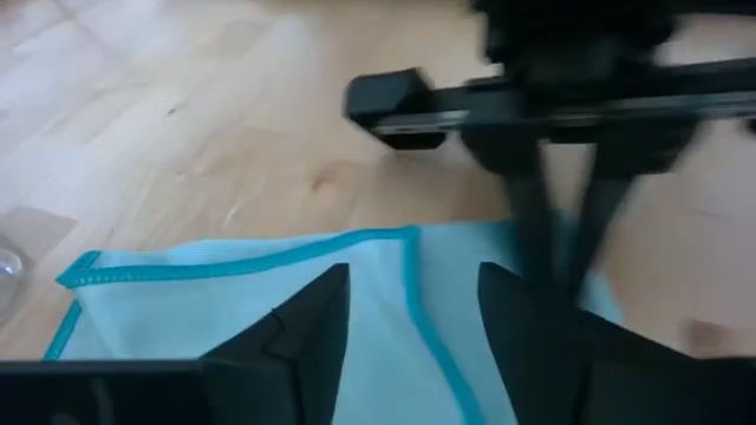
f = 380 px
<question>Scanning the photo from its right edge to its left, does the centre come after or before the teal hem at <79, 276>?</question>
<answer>before</answer>
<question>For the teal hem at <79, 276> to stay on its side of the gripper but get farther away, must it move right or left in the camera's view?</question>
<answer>left</answer>
